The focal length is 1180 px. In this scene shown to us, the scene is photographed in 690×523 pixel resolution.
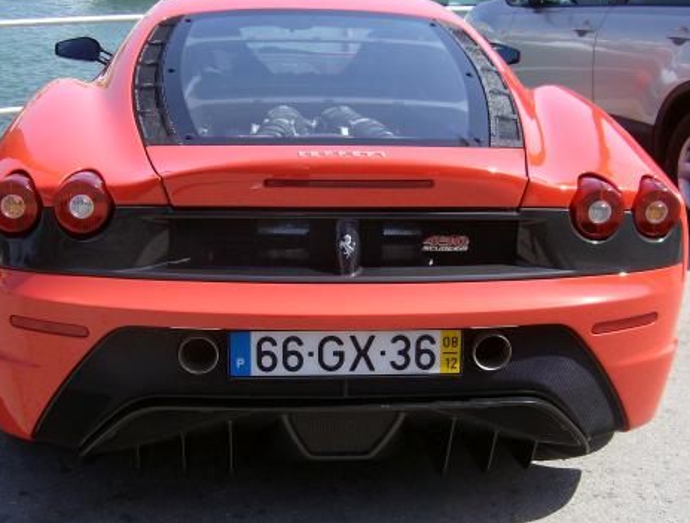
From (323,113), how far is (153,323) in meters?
0.97

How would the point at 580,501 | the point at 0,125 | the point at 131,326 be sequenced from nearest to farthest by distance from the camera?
the point at 131,326 < the point at 580,501 < the point at 0,125

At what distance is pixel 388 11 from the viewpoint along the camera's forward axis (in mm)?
4216

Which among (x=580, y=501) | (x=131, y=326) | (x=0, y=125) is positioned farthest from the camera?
(x=0, y=125)

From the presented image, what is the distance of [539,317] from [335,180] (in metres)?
0.62

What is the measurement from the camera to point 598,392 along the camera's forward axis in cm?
316

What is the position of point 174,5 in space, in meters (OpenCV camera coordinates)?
(-0.62, -0.93, 4.25)

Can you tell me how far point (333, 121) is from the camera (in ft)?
11.4

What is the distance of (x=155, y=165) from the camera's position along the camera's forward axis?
297cm

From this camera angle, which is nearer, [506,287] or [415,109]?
[506,287]

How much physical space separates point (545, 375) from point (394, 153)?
2.27ft

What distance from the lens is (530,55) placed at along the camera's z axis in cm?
790

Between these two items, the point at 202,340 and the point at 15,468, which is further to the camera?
the point at 15,468

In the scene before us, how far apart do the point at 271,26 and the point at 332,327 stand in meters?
1.49

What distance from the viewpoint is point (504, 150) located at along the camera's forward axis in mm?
3169

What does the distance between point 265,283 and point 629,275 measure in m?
0.99

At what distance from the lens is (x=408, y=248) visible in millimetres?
3029

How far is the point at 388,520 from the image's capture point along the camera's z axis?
3306 millimetres

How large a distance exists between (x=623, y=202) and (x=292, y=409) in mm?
1057

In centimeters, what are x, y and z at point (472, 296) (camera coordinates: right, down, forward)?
(32, 9, 296)

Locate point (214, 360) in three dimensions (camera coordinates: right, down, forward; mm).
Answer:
(-322, 245, 2910)

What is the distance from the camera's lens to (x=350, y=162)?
9.68 feet
